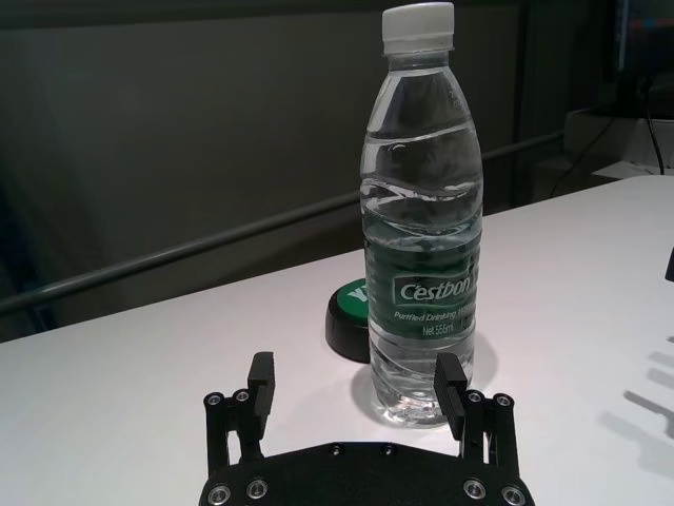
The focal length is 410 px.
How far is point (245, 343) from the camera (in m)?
0.37
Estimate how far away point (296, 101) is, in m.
0.90
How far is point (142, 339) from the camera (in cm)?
39.0
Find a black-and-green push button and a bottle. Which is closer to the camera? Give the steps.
Black-and-green push button: at (348, 306), depth: about 33.5 cm
Bottle: at (422, 160), depth: about 19.8 cm
Compare the depths: 19.8 < 33.5
Answer: bottle
